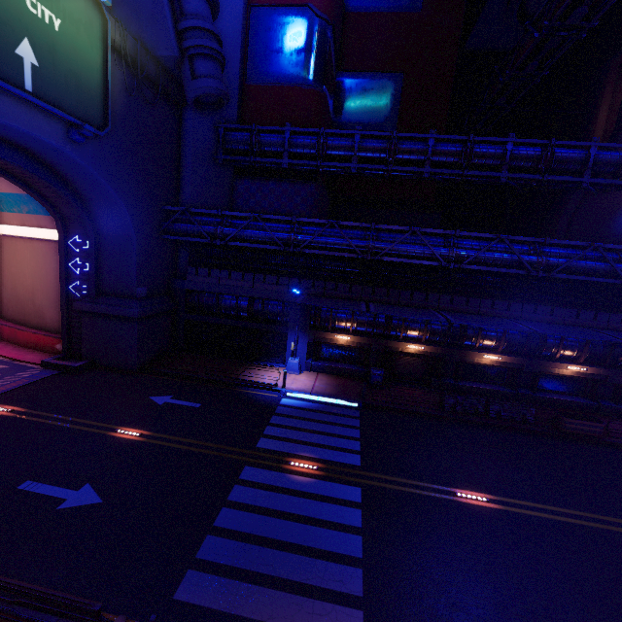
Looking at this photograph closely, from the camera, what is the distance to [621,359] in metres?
19.9

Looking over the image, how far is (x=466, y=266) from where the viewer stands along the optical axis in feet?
62.0

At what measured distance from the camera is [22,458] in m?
11.5

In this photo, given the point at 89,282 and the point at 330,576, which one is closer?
the point at 330,576

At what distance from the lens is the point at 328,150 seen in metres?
22.5

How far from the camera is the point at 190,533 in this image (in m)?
9.20

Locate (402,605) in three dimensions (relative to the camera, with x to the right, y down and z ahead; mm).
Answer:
(2306, 7406, 7809)

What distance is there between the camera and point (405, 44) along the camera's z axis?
2908cm

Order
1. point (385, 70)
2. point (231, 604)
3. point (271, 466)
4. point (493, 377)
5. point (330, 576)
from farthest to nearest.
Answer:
point (385, 70) > point (493, 377) > point (271, 466) > point (330, 576) > point (231, 604)

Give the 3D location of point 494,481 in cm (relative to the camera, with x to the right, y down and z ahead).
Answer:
(761, 708, 1291)

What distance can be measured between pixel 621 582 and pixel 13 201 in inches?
1313

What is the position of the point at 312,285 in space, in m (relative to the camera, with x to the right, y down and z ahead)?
(0.10, -1.81, 21.88)

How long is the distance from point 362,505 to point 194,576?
5.62 metres

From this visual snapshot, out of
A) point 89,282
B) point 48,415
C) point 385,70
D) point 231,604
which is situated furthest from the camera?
point 385,70

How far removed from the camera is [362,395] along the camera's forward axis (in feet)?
62.3

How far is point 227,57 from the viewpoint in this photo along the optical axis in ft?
74.6

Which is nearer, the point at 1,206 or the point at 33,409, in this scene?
the point at 33,409

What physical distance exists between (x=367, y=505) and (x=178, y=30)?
84.1ft

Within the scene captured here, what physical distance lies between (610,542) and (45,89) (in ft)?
86.4

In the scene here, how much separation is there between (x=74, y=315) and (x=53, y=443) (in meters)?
10.7

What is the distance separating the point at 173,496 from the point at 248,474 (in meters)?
2.63

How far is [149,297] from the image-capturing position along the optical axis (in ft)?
68.7

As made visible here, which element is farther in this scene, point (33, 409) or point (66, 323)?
point (66, 323)
